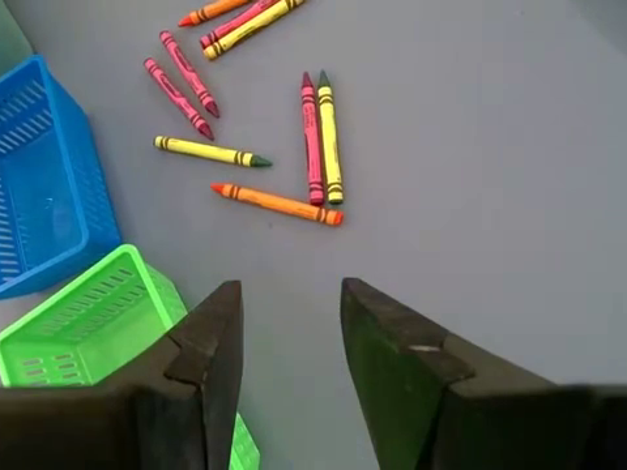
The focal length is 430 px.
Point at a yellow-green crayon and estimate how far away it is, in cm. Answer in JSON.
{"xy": [335, 189], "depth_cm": 25.8}
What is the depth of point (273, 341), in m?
0.260
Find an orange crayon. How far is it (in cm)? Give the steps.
Location: (294, 208)
Opposite edges: (211, 187), (341, 220)
Apparent size = sqrt((341 - 211)^2 + (220 - 187)^2) = 134 px
Actual size: about 8.9 cm
Distance from the camera = focal length * actual size / apparent size = 430 * 8.9 / 134 = 28.6 cm
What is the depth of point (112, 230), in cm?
29.4
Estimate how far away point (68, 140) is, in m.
0.278
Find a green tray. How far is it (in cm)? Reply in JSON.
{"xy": [79, 337], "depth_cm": 29.4}
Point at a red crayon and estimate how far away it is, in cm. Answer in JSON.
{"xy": [187, 69], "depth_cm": 31.2}
